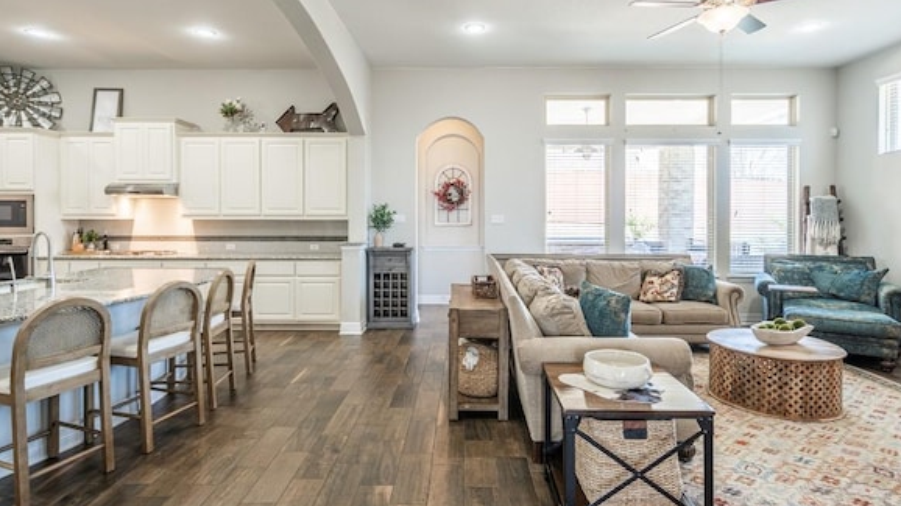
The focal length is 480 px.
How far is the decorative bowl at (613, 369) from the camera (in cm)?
213.9
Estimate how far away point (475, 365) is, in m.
3.307
